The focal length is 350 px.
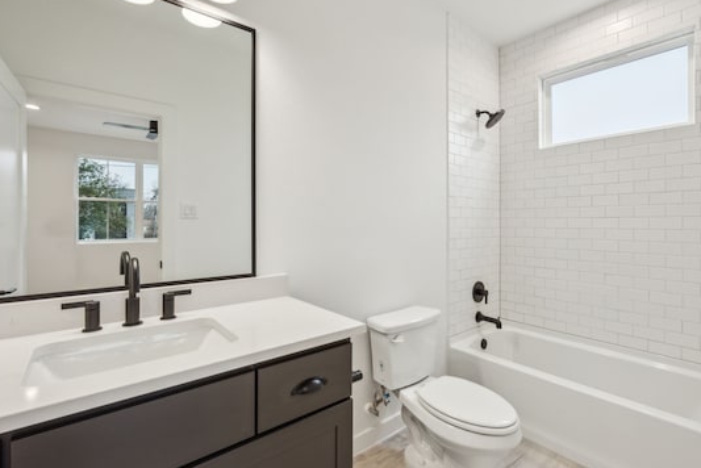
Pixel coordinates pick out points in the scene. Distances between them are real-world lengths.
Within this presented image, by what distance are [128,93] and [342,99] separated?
3.14 ft

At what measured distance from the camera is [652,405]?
1978mm

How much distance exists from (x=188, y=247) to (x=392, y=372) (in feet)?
3.80

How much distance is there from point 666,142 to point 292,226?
7.47ft

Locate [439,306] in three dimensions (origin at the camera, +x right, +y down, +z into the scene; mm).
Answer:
(613, 492, 2342)

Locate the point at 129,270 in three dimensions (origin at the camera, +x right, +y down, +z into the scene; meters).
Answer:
(-0.73, 0.12, 1.19)

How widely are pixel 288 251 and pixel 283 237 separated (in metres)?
0.07

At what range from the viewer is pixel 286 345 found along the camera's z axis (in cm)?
99

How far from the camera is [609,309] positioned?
7.36ft

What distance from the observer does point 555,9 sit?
2266 mm

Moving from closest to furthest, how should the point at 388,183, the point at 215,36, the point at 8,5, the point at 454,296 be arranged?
1. the point at 8,5
2. the point at 215,36
3. the point at 388,183
4. the point at 454,296

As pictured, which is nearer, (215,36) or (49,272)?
(49,272)

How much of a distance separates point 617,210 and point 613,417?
1.26 metres

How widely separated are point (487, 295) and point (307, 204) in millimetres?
1694

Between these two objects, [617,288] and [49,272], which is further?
[617,288]

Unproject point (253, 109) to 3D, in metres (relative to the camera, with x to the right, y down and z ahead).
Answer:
(-0.43, -0.55, 1.55)

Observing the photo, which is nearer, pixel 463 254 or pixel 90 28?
pixel 90 28

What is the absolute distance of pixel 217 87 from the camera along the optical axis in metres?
1.48

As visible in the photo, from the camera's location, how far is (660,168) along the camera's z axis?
2.02 m

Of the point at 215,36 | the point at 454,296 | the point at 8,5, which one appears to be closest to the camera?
the point at 8,5

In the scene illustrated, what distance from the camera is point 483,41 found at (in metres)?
2.63

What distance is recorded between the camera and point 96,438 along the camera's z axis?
0.73 metres

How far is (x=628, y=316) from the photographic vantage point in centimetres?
217
